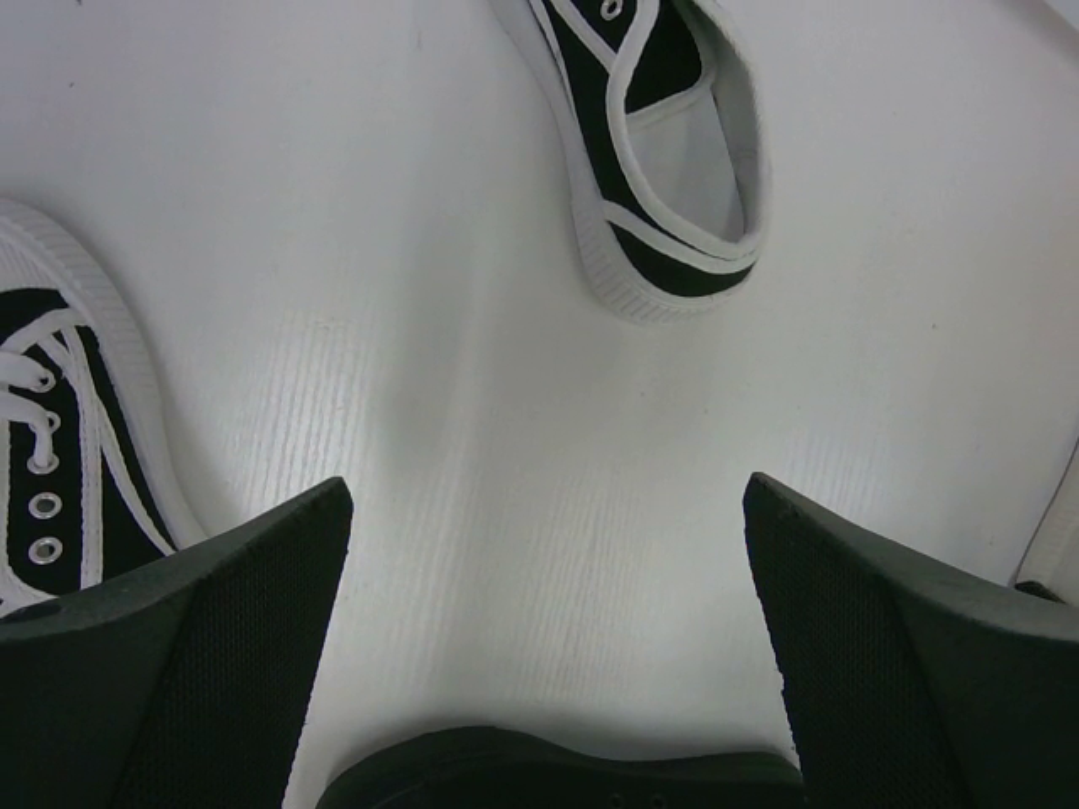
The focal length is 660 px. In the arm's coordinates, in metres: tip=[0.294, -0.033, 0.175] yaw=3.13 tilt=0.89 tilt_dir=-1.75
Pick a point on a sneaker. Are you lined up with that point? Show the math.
Sneaker: pixel (631, 54)
Spot straight below the gripper: (476, 444)
Offset right in the image ~ 0.043 m
Offset up in the image ~ 0.137 m
Image right, in the arm's axes = (cos(yaw), sin(yaw)) = (cos(3.13), sin(3.13)) = (-1.000, 0.012)
Image up, in the arm's axes = (-sin(yaw), cos(yaw)) = (-0.012, -1.000)
Move = offset right * image right + offset up * image up = 0.043 * (-1.000, 0.012) + 0.137 * (-0.012, -1.000) = (-0.045, -0.136) m
New position = tip + move = (0.294, -0.033) + (-0.045, -0.136) = (0.249, -0.169) m
Distance to move = sqrt((-0.045)**2 + (-0.136)**2) = 0.143 m
Lined up (within 0.02 m)? 0.143 >= 0.02, so no
